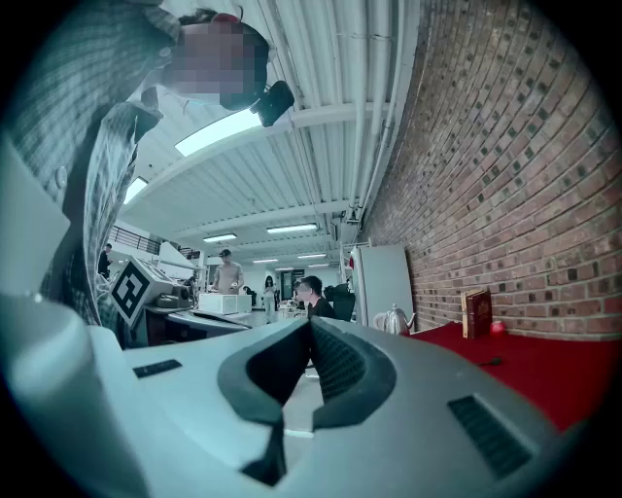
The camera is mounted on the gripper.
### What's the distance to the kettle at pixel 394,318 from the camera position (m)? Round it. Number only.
0.70

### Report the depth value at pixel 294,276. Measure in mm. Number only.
4661

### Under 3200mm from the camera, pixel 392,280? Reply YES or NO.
YES

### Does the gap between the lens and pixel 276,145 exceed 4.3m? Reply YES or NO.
NO

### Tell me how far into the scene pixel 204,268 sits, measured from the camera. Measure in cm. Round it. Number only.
458

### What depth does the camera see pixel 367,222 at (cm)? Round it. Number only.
308

